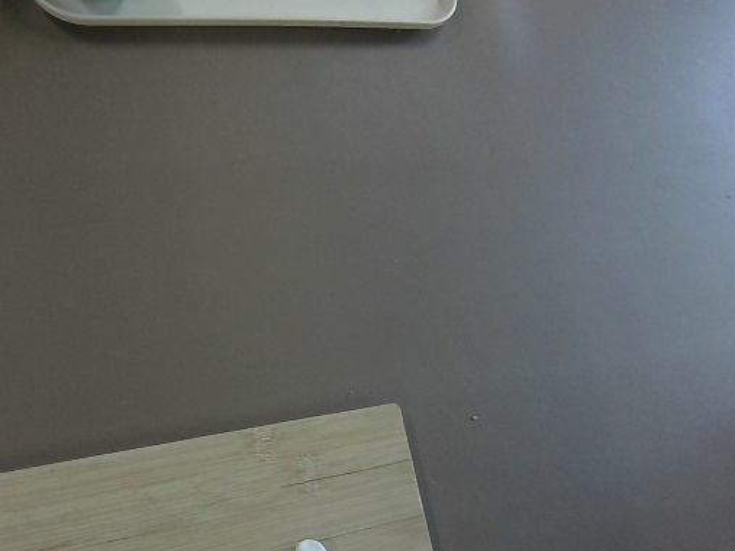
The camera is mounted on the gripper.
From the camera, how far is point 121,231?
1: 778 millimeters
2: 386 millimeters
2
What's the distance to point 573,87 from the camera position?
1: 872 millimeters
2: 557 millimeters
2
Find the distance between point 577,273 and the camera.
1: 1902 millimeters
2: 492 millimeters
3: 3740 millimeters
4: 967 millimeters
2
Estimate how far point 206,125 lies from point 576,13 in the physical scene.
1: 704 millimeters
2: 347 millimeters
2
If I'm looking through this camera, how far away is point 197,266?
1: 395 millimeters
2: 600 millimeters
1
